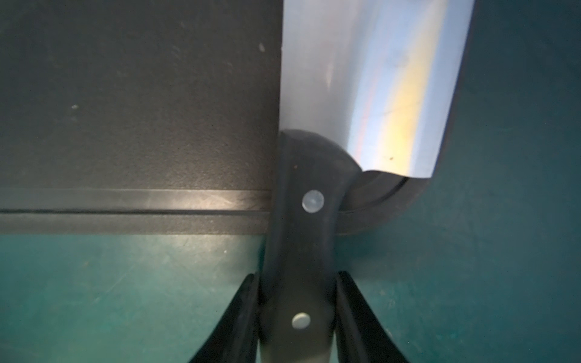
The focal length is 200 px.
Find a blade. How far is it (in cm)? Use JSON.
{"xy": [390, 83], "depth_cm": 7.1}
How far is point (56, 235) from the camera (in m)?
0.093
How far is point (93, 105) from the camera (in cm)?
7.8
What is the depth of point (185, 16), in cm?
7.2
